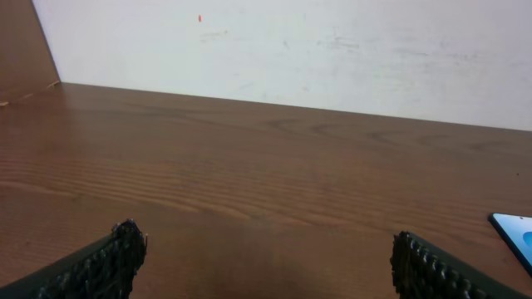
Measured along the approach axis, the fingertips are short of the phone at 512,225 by 0.187 meters.
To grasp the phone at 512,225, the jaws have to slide right.
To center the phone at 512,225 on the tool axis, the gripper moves 0.302 meters right and 0.158 meters down.
